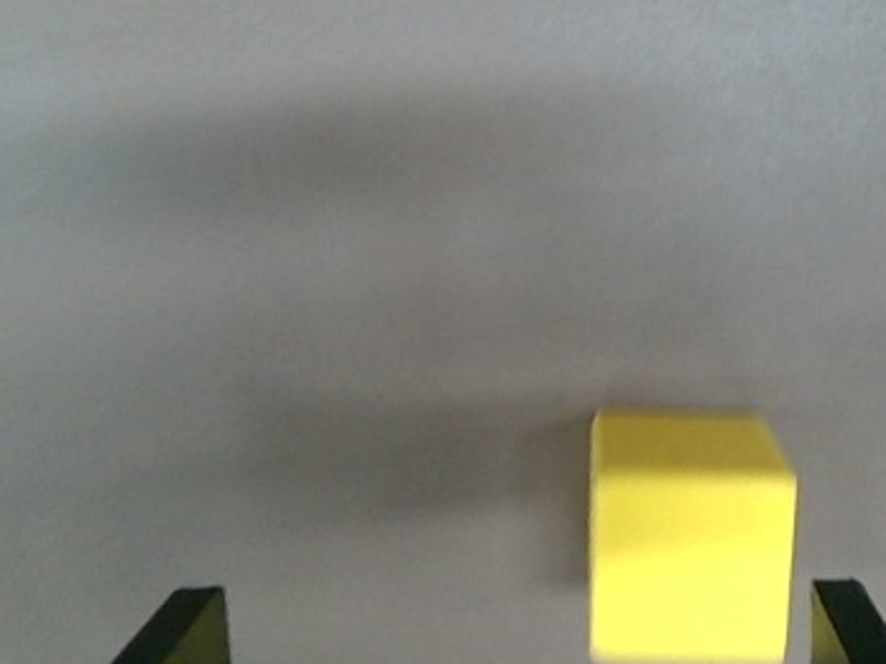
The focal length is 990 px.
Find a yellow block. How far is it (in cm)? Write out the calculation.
Position in the image: (690, 486)
Opposite edges: (591, 537), (792, 537)
Apparent span = 792 - 591 = 201 px
Physical span ≈ 5.0 cm
Distance = focal length * physical span / apparent span = 990 * 5.0 / 201 = 24.6 cm
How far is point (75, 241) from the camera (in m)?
0.28
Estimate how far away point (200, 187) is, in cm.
27.8
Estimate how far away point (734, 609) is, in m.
0.25
